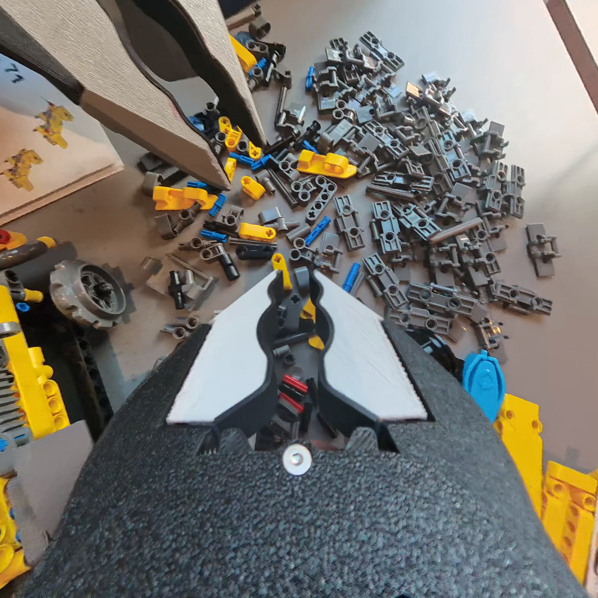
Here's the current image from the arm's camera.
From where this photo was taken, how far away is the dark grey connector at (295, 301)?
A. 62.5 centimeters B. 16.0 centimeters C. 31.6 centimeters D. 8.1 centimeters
B. 16.0 centimeters
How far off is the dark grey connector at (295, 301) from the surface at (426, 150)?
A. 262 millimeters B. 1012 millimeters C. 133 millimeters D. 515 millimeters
C. 133 millimeters
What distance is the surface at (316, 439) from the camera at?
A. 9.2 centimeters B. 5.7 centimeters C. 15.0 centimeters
C. 15.0 centimeters
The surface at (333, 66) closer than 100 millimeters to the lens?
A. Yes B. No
B. No
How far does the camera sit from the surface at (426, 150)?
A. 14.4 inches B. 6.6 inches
B. 6.6 inches
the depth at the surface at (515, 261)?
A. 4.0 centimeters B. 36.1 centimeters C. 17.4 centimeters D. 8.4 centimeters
C. 17.4 centimeters
